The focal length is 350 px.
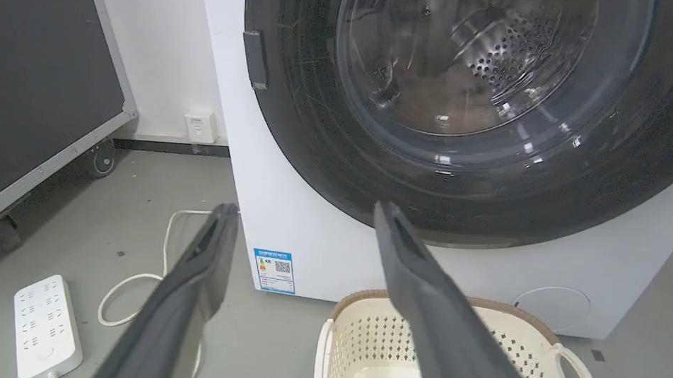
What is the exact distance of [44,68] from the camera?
774 mm

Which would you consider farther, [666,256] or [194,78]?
[194,78]

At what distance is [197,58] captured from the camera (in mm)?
1005

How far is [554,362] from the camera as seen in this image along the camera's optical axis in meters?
0.439

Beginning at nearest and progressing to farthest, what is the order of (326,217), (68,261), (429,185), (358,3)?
(358,3)
(429,185)
(326,217)
(68,261)

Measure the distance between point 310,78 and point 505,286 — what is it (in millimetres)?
431

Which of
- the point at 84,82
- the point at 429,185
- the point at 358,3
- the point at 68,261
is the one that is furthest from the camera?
the point at 84,82

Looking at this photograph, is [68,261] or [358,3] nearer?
[358,3]

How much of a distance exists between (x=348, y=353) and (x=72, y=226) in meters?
0.820

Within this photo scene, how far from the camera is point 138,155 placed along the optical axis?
1.198 meters

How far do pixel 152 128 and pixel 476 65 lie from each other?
1110 mm

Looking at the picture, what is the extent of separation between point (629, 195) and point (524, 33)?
0.208 metres

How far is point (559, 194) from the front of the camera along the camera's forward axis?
403 millimetres

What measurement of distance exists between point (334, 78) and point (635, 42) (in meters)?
0.298

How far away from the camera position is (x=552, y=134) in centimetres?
40.8

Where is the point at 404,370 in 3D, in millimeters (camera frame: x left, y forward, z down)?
(-109, 561, 294)

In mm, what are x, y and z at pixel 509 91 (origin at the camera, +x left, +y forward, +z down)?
(-201, 416, -114)

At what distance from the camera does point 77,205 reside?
0.950 m

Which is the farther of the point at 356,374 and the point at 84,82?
the point at 84,82

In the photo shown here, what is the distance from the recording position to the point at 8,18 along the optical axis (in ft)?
2.200

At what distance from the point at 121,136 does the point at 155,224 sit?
525mm

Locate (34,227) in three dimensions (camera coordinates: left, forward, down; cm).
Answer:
(82.5, 86.8, 10.7)

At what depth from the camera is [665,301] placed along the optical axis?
0.686m
